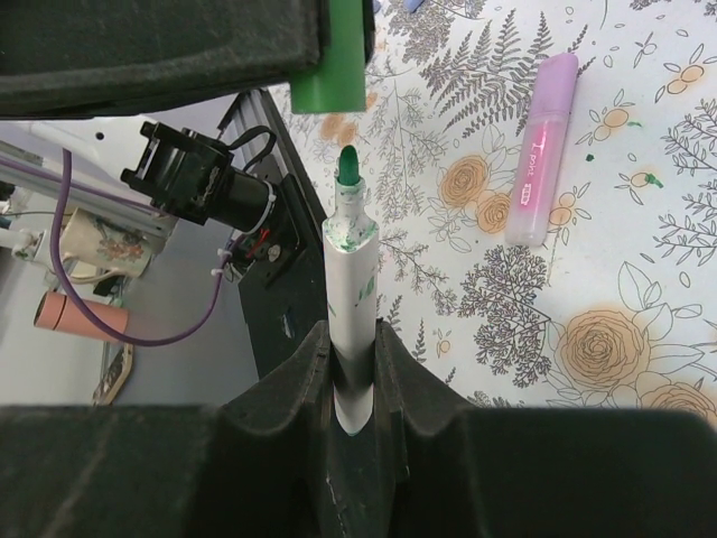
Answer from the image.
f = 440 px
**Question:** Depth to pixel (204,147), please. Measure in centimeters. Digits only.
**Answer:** 41.4

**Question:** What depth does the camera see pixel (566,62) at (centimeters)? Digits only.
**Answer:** 25.6

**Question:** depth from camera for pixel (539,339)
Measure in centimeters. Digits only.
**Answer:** 23.3

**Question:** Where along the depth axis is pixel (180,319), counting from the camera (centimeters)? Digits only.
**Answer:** 61.3

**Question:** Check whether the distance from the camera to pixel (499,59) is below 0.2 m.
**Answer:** no

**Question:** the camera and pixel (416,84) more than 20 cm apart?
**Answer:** yes

